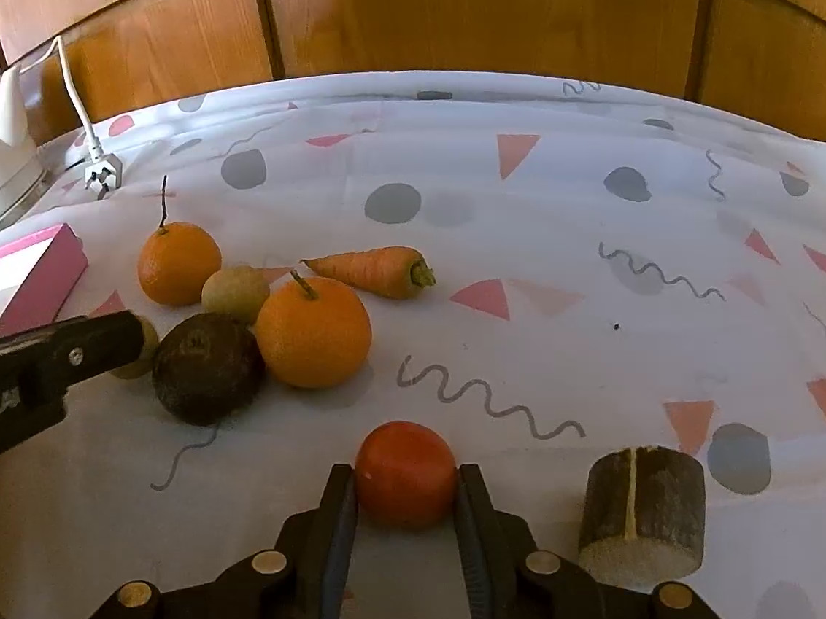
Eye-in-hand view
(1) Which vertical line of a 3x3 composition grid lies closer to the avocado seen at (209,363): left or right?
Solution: left
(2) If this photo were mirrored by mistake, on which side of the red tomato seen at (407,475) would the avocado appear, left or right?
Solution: right
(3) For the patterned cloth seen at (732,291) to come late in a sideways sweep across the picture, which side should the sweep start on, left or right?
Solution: left
